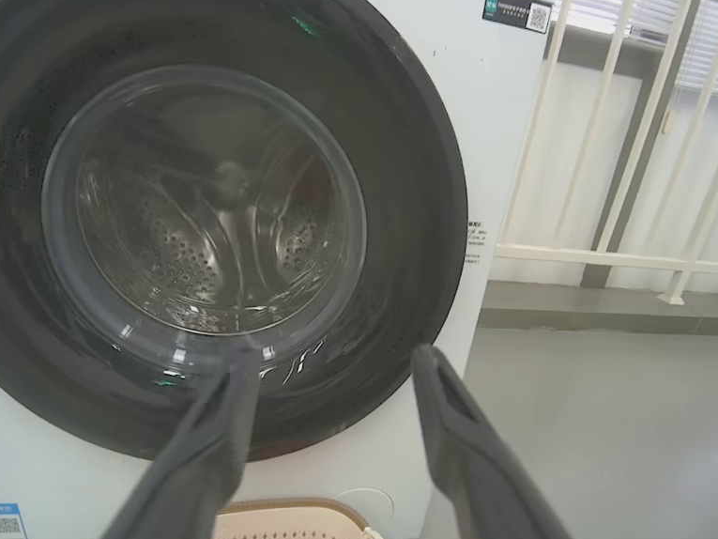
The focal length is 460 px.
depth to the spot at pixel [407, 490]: 24.4in
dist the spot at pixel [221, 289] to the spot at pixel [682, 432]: 43.5in
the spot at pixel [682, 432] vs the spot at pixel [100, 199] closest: The spot at pixel [100, 199]
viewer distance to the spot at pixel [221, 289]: 20.2in
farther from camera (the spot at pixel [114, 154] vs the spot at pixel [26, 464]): The spot at pixel [26, 464]
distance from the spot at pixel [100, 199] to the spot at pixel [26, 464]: 12.4in
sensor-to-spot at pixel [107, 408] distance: 17.7in
